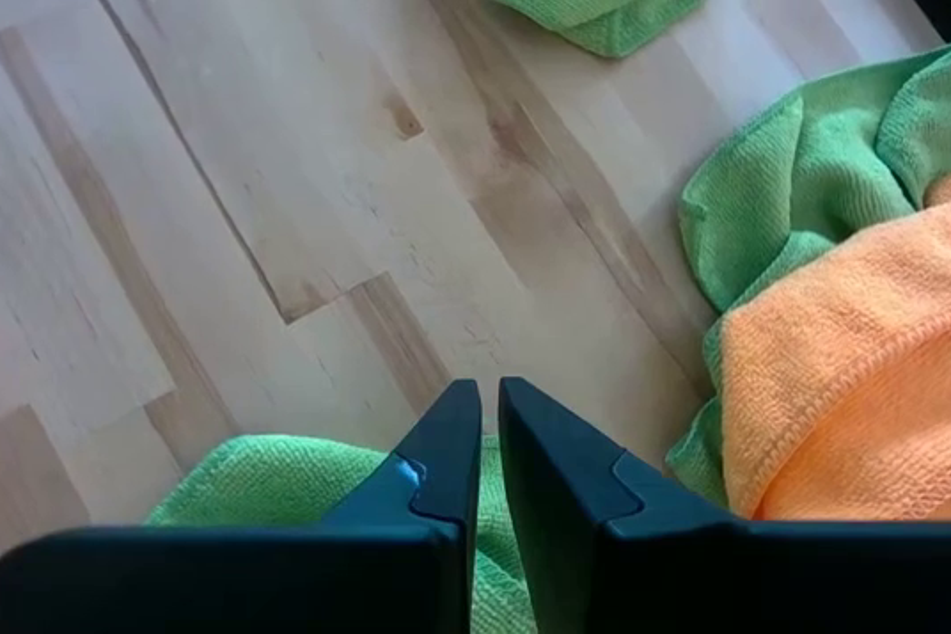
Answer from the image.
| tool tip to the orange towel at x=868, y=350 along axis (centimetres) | 6.8 |
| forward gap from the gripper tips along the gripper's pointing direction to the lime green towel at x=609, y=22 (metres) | 0.182 |
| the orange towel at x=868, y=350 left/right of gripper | right |
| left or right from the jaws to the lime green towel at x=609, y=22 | right |
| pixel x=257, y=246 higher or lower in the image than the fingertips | higher |
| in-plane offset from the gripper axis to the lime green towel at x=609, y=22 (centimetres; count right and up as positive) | (6.0, 8.6) |
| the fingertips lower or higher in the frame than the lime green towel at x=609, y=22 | lower |
